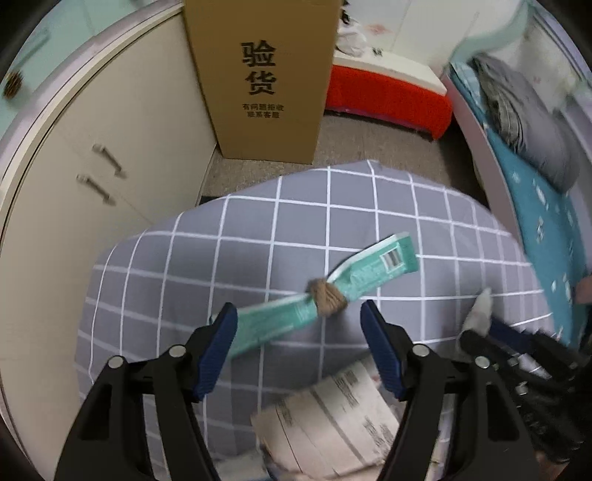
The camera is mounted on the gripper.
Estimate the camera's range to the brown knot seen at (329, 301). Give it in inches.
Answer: 5.1 in
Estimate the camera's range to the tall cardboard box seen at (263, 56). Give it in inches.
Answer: 19.5 in
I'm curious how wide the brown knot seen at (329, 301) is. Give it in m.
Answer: 0.016 m
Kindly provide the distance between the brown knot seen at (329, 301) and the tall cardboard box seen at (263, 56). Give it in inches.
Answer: 28.2 in
